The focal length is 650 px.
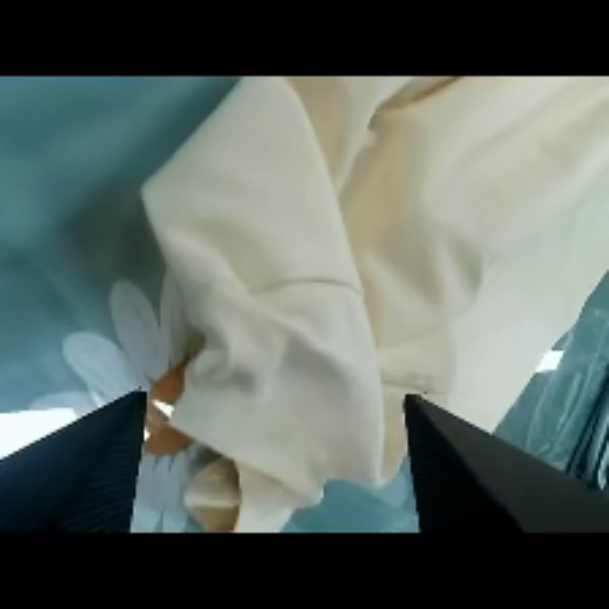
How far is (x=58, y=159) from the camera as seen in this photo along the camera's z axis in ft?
0.55

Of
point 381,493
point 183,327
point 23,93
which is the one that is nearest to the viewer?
point 23,93

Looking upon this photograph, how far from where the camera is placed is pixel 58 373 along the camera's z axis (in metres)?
0.19

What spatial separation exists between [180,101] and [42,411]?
3.90 inches

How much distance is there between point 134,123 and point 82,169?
0.02 metres

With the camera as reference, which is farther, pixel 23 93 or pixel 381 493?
pixel 381 493

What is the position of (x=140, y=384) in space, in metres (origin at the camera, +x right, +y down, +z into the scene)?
(-0.047, 0.023, 0.215)

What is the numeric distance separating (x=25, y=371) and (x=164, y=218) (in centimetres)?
5.9

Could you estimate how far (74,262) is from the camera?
18.2 cm

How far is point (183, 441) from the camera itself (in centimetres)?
24.0

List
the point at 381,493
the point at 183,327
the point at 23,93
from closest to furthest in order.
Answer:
the point at 23,93 → the point at 183,327 → the point at 381,493

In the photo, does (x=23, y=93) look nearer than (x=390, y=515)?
Yes

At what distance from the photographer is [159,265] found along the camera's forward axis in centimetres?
20.4

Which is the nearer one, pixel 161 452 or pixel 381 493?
pixel 161 452

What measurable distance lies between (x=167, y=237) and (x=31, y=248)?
42mm

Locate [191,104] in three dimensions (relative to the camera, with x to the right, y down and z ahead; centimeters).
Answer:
(-2.7, -6.1, 19.0)

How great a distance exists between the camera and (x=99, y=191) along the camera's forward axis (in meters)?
0.18

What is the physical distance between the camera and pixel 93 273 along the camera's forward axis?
0.19 meters

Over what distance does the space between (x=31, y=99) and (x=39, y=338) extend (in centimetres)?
6.4

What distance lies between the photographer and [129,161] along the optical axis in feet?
0.60

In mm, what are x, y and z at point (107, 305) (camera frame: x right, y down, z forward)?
(-53, -3, 195)

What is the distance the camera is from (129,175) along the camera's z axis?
0.604 feet
